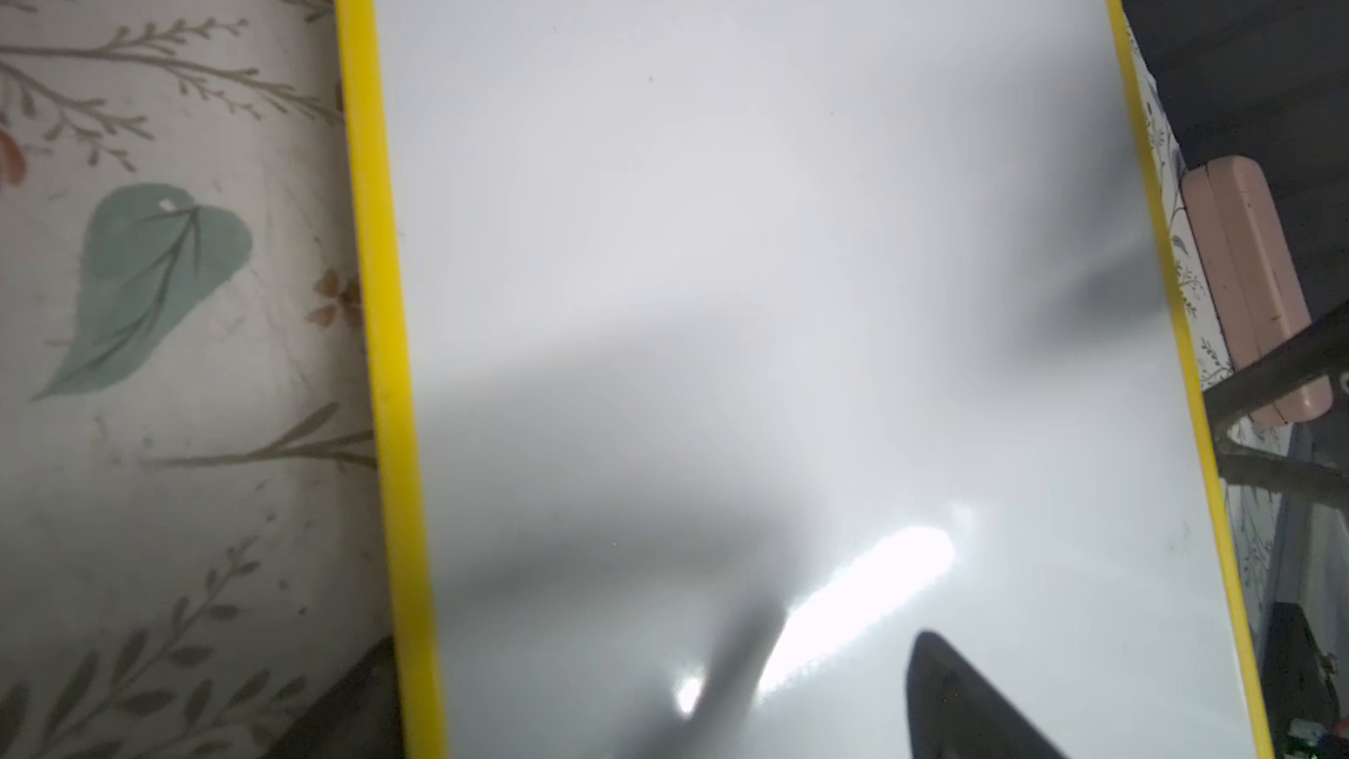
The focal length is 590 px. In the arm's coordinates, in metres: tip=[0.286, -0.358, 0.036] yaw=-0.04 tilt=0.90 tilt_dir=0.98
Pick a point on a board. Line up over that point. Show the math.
Board: pixel (771, 245)
Going straight down, the gripper lands at: (617, 648)
Gap right in the image ~ 0.024 m
Gap up in the image ~ 0.071 m
Image right, in the arm's axes = (cos(yaw), sin(yaw)) = (cos(-0.04), sin(-0.04)) = (0.999, -0.040)
Image up, in the arm's axes = (-sin(yaw), cos(yaw)) = (0.040, 0.999)
Move = gap right * image right + gap up * image up = 0.024 * (0.999, -0.040) + 0.071 * (0.040, 0.999) = (0.027, 0.070) m
New position = tip + move = (0.286, -0.358) + (0.027, 0.070) = (0.313, -0.288) m
Length of the move = sqrt(0.027**2 + 0.070**2) = 0.075 m
Lined up before moving (within 0.02 m)? 0.075 >= 0.02, so no
